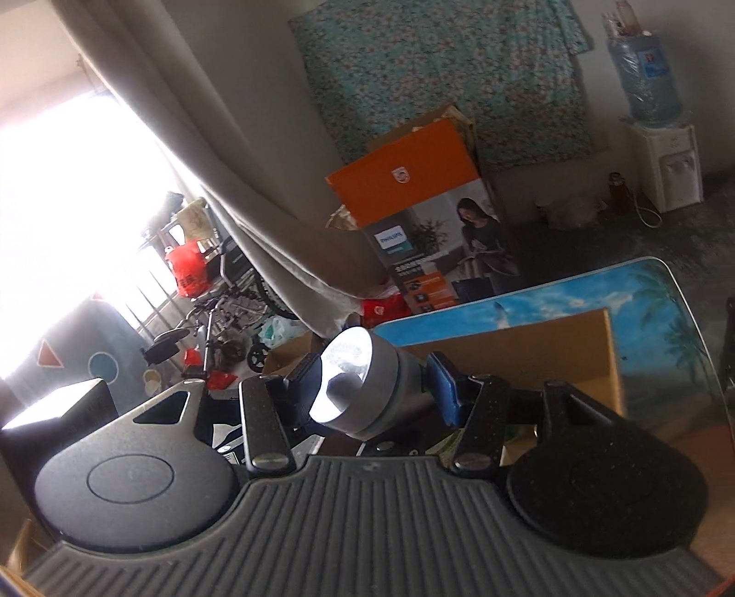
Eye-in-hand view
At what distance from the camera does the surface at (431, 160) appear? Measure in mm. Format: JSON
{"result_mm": 985}
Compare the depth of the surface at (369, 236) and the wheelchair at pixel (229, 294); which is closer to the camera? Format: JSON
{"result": "surface at (369, 236)"}
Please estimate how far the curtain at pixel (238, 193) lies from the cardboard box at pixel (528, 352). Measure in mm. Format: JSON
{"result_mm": 1306}
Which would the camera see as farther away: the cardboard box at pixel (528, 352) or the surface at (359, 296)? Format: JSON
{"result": "surface at (359, 296)"}
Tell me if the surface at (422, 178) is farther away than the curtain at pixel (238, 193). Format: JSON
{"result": false}
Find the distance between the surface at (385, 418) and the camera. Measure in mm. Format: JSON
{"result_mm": 131}
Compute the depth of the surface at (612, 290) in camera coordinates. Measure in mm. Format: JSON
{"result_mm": 455}
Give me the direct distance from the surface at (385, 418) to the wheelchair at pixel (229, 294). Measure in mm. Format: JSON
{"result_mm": 1877}
